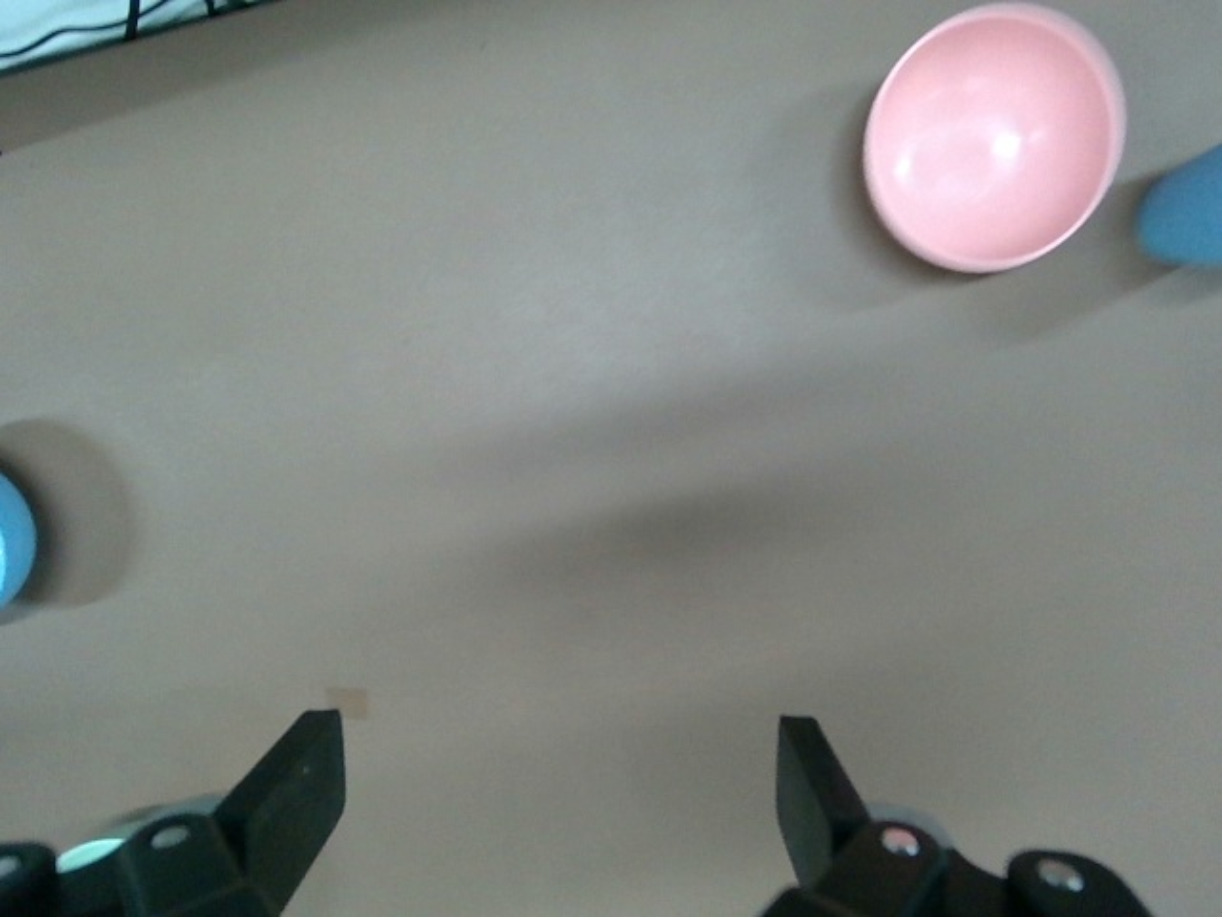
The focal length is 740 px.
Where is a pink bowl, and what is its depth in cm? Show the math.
Position in the image: (993, 140)
Endpoints: (907, 51), (1081, 225)
Size in the image = √((1081 − 907)² + (225 − 51)²) = 246 px
True size ≈ 13.6 cm
Distance from the camera = focal length × true size / size in the image = 740 × 13.6 / 246 = 40.9 cm
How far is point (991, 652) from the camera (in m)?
0.498
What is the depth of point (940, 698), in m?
0.505
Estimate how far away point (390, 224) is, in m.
0.475
